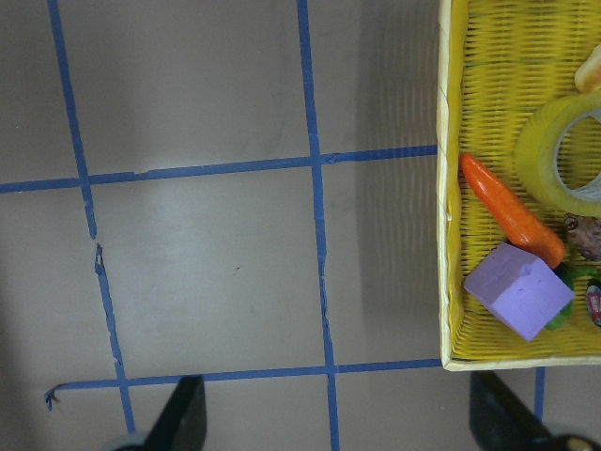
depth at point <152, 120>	44.2 centimeters
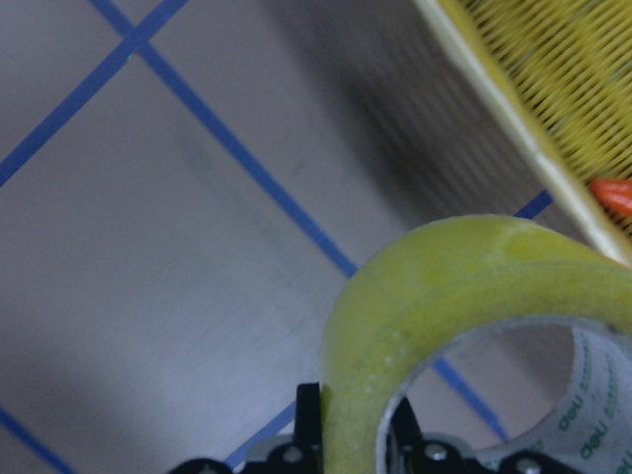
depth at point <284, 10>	27.7 centimeters
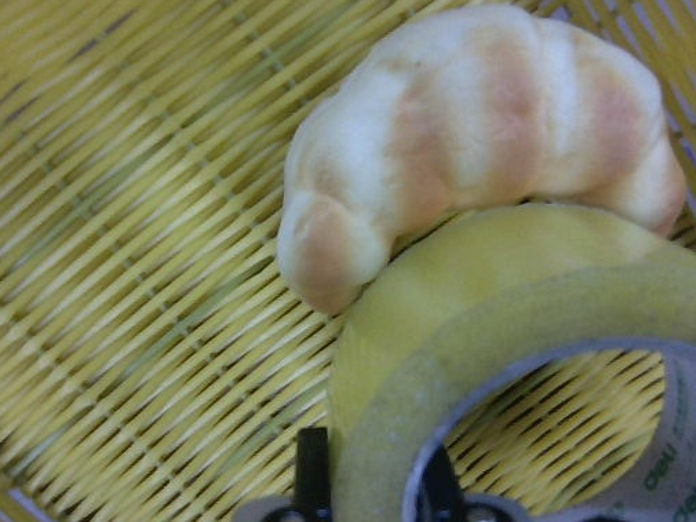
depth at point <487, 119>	14.5 centimeters
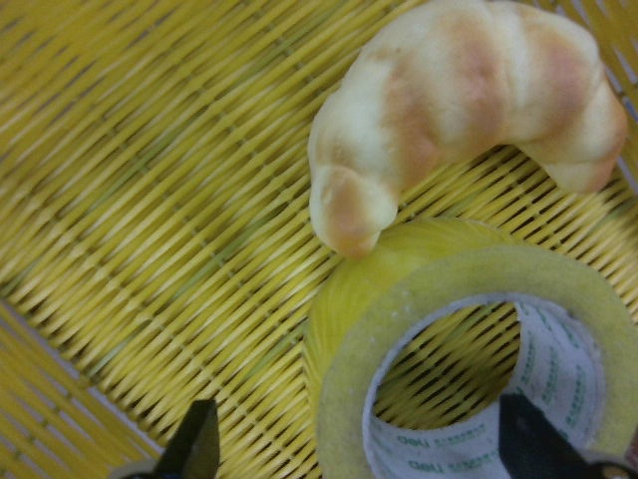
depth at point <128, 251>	16.8 centimeters
